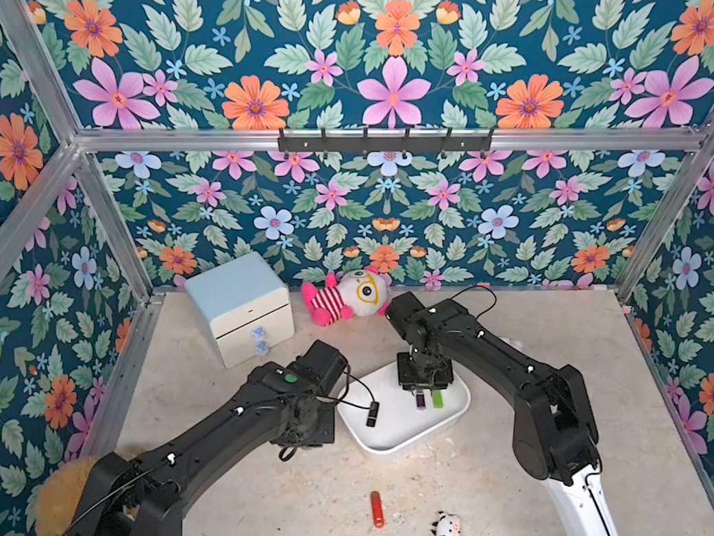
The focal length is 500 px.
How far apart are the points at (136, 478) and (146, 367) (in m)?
0.673
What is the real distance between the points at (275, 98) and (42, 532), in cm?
79.4
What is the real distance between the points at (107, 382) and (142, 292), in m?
0.249
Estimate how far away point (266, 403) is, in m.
0.584
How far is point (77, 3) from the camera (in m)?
0.787
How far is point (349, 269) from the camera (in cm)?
121.4
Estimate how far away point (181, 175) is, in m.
1.030
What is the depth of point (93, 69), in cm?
86.5
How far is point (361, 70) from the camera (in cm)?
86.5
